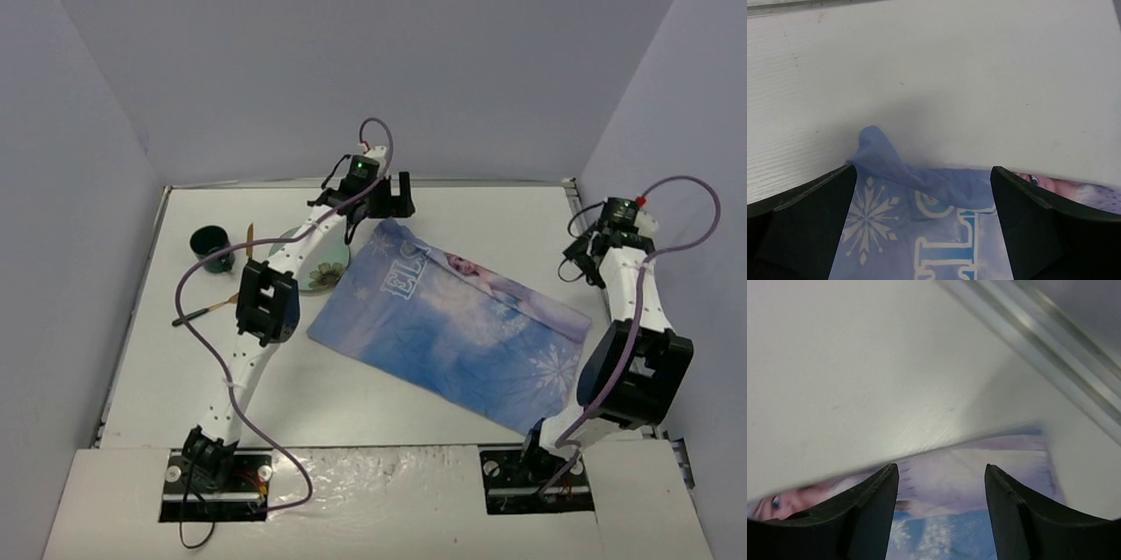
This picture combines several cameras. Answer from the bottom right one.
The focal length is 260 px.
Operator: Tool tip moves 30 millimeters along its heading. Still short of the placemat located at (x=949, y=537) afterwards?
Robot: nope
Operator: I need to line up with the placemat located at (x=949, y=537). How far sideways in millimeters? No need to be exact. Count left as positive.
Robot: -10
